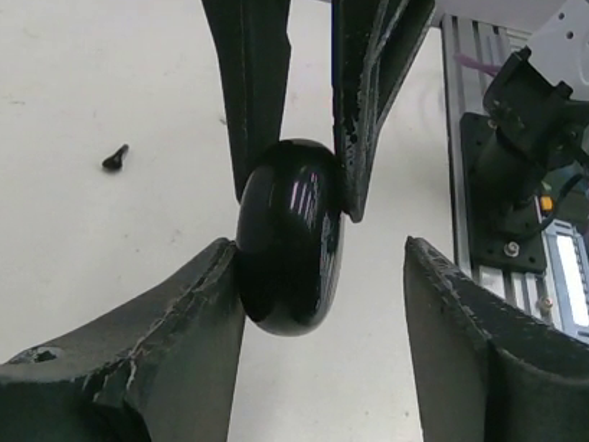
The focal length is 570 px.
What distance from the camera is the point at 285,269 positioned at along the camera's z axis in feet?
0.41

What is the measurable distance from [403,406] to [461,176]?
245 millimetres

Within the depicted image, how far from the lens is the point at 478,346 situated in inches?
3.12

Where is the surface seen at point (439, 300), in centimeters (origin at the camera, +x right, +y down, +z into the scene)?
(2.6, 1.4, 10.2)

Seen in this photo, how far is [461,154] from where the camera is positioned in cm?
57.0

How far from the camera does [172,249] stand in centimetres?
45.5

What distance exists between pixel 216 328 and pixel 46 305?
33.4cm

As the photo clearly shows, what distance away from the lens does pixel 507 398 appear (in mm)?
64

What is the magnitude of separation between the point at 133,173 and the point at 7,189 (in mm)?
98

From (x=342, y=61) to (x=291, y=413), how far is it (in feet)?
1.03

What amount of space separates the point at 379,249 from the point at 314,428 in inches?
6.38

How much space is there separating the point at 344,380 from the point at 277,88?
29.8 centimetres

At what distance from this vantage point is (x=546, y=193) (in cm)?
55.1

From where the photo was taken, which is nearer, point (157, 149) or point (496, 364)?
point (496, 364)

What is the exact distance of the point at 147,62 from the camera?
587 mm

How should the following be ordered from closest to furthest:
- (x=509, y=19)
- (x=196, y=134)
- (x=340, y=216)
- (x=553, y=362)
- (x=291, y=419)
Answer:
(x=553, y=362) < (x=340, y=216) < (x=291, y=419) < (x=196, y=134) < (x=509, y=19)

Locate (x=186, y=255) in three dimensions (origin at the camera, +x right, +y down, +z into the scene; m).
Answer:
(-0.085, 0.027, 0.455)

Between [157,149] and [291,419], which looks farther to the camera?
[157,149]

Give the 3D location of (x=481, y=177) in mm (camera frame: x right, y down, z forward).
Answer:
(180, -41, 532)

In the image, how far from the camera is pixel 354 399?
0.41 metres

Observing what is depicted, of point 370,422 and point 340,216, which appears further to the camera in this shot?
point 370,422

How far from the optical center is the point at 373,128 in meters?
0.15

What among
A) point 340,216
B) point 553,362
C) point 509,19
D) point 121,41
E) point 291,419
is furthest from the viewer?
point 509,19
